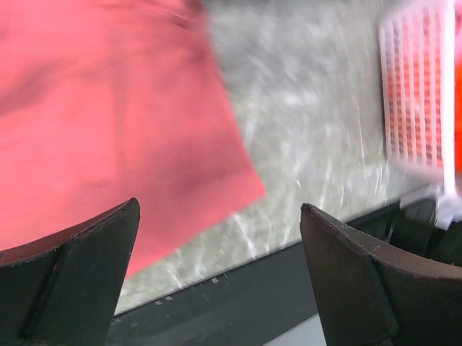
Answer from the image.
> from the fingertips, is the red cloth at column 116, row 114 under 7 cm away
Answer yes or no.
no
